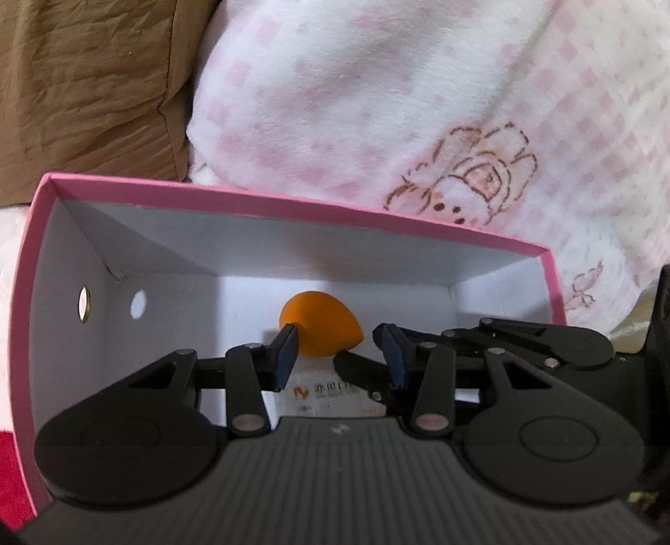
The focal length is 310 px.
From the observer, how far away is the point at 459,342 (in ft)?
0.51

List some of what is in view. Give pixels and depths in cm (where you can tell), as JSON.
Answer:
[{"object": "brown cushion", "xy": [88, 84]}, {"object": "orange egg-shaped sponge", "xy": [320, 329]}, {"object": "printed card", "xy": [323, 396], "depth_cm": 16.3}, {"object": "pink-checked fleece blanket", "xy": [377, 105], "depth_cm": 15.6}, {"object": "pink box", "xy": [268, 200], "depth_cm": 10.3}]

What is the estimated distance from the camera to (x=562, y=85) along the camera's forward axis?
0.14 metres

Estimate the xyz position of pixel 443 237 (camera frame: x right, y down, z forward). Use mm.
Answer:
(52, -10, 148)

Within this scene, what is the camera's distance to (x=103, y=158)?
132mm

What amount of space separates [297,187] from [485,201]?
0.430ft

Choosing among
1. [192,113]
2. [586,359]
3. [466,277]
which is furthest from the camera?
[466,277]

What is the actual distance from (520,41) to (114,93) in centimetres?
21.6

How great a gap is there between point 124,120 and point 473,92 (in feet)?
0.63

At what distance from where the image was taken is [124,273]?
158mm

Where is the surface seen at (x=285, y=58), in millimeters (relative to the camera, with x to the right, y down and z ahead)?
(-27, -101, 134)

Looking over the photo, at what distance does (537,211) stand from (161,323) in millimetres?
284

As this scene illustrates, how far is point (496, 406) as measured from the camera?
6.1cm

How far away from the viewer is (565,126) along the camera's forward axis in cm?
16.0

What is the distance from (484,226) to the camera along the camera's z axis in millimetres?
217

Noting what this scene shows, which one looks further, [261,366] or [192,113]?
[192,113]

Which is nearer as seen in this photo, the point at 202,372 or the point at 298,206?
the point at 202,372

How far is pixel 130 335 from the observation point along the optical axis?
6.03 inches
